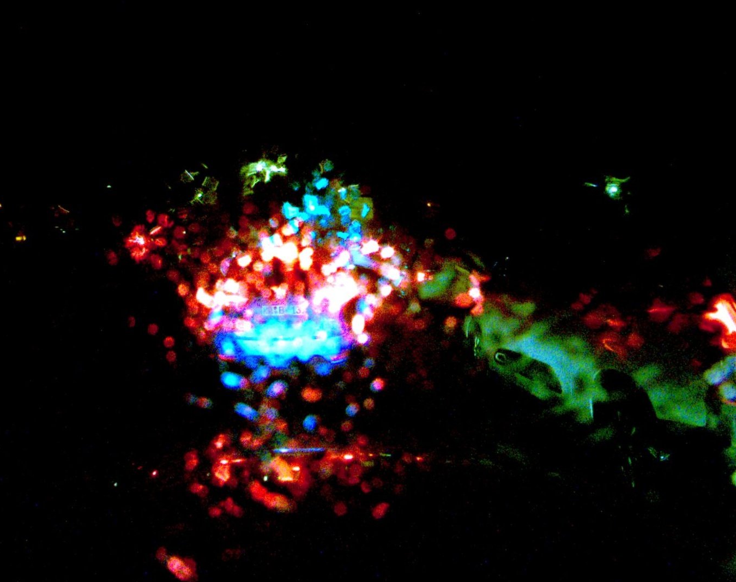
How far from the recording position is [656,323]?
10.1 feet

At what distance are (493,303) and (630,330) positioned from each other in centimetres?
243

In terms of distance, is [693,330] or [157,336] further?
[157,336]

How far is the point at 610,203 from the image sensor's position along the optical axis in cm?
373

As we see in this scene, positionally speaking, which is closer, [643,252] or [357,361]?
[643,252]

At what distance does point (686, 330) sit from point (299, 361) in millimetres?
3513

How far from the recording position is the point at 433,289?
1094 cm

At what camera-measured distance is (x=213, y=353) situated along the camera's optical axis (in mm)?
5493

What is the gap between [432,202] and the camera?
48.0m

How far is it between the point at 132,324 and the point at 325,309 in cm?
680

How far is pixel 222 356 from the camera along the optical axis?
5475mm

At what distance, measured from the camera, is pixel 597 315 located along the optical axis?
3.70m

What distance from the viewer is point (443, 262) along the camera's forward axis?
10.9 meters

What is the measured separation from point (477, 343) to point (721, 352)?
3545mm

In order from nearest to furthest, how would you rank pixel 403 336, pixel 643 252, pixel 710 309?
pixel 710 309
pixel 643 252
pixel 403 336

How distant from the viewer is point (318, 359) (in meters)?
5.58

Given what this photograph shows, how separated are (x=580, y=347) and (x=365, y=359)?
91.7 inches

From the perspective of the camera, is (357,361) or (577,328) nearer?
(577,328)

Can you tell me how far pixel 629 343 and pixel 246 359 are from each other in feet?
11.7

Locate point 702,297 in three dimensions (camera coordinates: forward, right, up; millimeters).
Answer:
(2856, 1648, -18)

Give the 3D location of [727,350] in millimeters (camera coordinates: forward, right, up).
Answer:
(2771, 1698, -269)

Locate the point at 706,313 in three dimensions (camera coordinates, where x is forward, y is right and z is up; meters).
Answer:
(2.81, 1.64, -0.10)

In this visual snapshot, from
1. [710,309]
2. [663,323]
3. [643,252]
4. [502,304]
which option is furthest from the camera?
[502,304]
